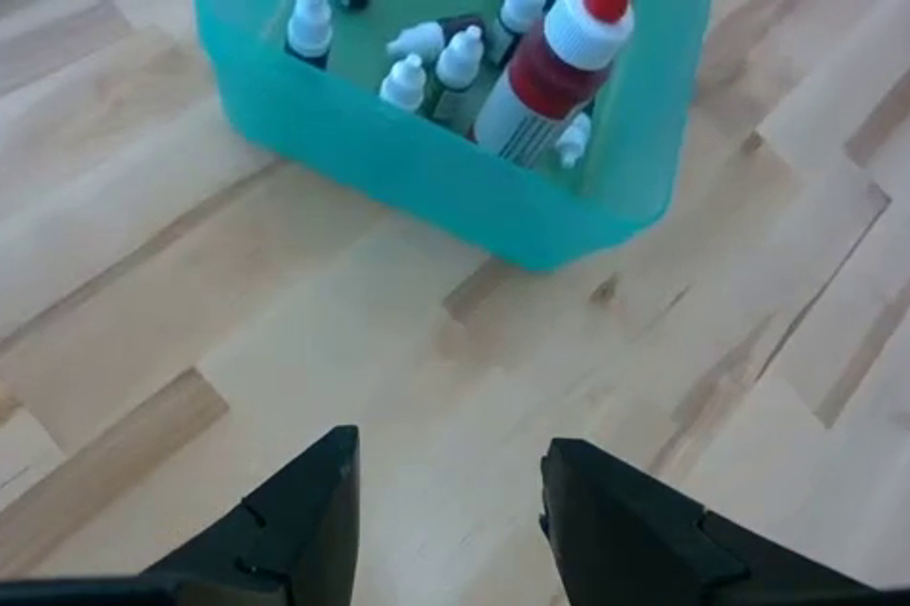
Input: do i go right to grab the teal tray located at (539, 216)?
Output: yes
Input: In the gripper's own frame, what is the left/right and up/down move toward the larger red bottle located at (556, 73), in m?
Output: 0.044 m right, 0.073 m up
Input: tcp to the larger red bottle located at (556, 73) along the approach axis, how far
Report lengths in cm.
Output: 14.2 cm
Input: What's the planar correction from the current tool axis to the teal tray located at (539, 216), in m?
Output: 0.041 m right, 0.023 m up
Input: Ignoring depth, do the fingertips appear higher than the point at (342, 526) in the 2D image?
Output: yes
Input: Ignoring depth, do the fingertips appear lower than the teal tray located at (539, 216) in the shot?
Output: yes
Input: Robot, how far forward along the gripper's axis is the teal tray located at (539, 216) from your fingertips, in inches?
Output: 5.6 in
